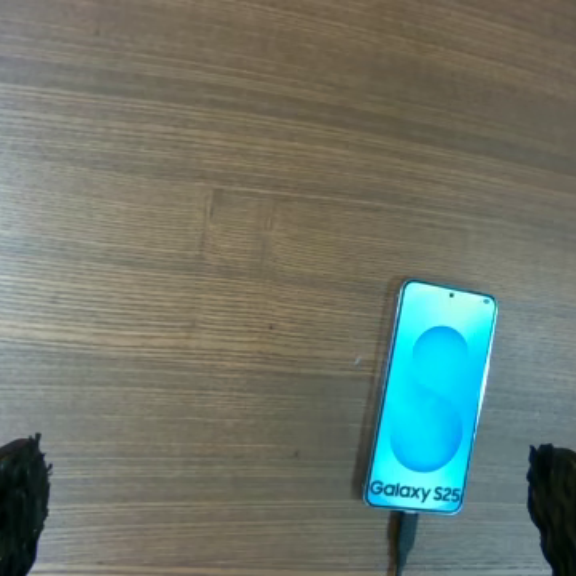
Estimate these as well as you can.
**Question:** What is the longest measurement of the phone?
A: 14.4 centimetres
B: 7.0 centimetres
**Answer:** A: 14.4 centimetres

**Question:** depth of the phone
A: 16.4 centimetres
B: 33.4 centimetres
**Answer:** B: 33.4 centimetres

